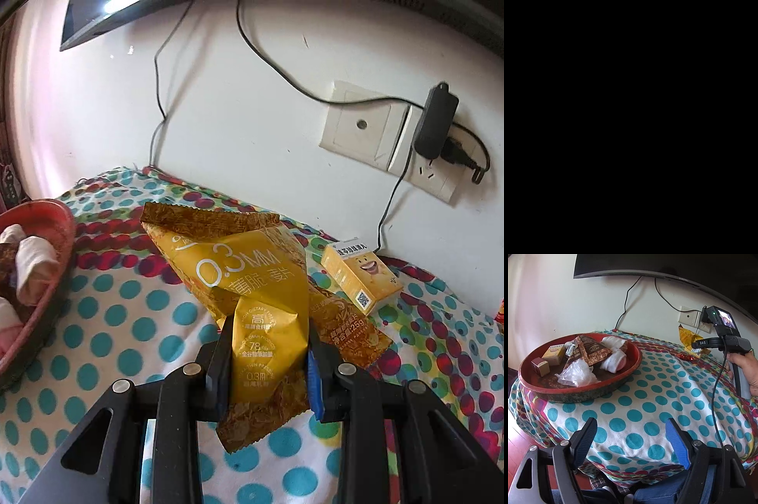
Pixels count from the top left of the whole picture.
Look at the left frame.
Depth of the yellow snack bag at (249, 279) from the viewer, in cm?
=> Around 9.8 cm.
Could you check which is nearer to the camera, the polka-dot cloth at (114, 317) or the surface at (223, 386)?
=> The surface at (223, 386).
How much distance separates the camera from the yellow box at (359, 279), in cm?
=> 21.9 cm, roughly.
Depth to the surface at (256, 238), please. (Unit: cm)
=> It's 11.9 cm away.
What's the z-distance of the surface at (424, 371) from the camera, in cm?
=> Maybe 16.9 cm.
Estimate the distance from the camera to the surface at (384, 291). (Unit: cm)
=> 21.0 cm, roughly.
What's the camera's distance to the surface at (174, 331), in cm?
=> I'd estimate 19.2 cm.
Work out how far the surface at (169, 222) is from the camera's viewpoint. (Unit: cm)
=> Somewhere near 11.5 cm.
